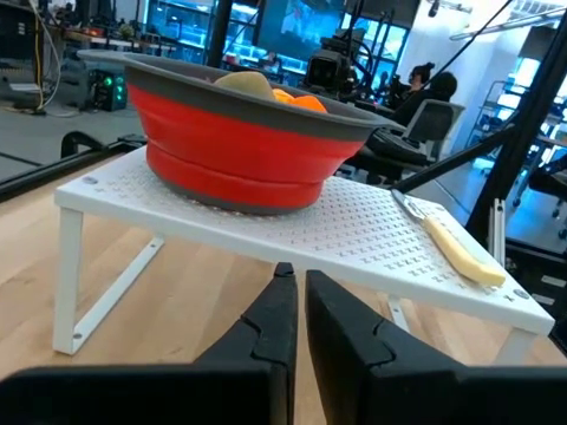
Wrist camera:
The spot at <168, 171> is how far from the spot at <11, 213>?
A) 31.0 centimetres
B) 56.1 centimetres
Answer: A) 31.0 centimetres
The spot at <134, 139> is how far from the spot at <77, 106>?
A) 782.5 centimetres
B) 422.7 centimetres
Answer: B) 422.7 centimetres
The spot at <379, 329> is how far from the spot at <115, 109>?
A) 262.2 centimetres
B) 131.9 centimetres
C) 66.3 centimetres
D) 521.3 centimetres
Answer: D) 521.3 centimetres
